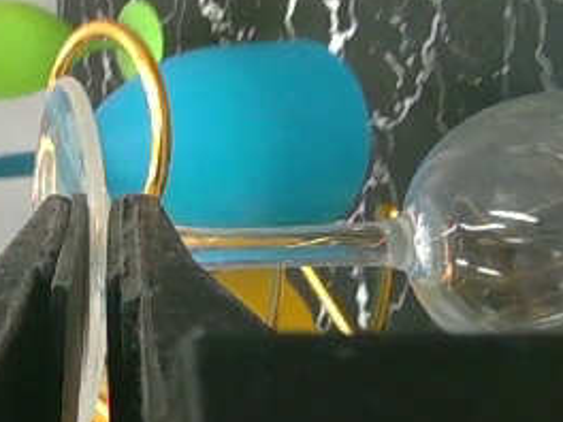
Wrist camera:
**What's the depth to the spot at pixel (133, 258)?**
4.2 in

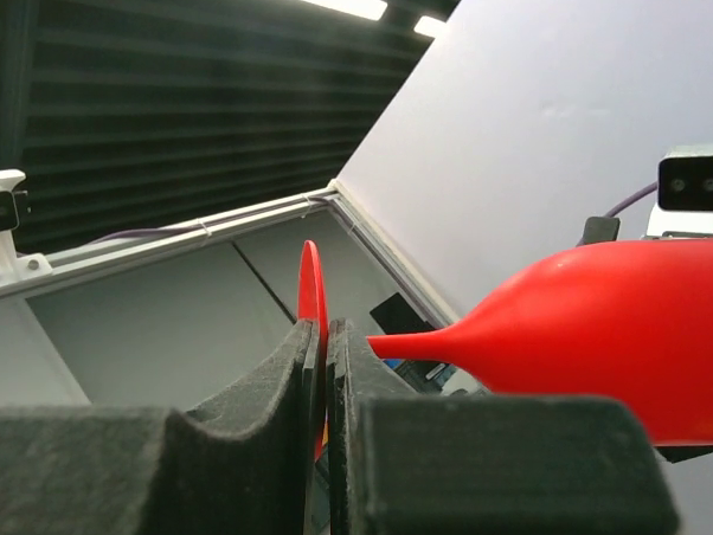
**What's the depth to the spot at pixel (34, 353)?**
80.3 in

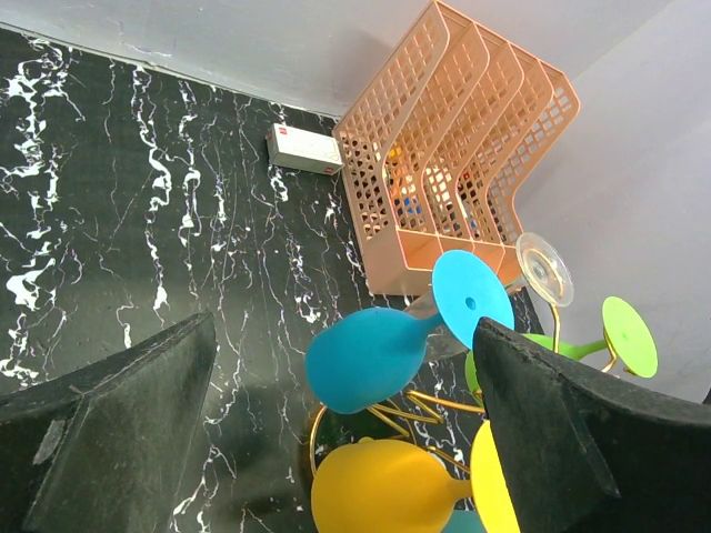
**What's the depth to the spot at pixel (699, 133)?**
27.6 in

